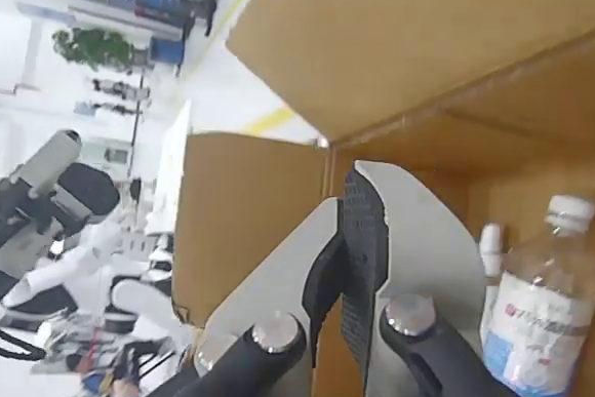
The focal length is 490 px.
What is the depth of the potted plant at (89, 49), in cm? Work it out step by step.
Real size ≈ 108.4 cm
Opposite edges: (53, 49), (145, 49)
Apparent size = 145 - 53 = 92 px
Depth = focal length * real size / apparent size = 490 * 108.4 / 92 = 577.3 cm
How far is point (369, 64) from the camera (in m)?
0.302
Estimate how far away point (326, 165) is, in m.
0.425
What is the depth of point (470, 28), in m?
0.237
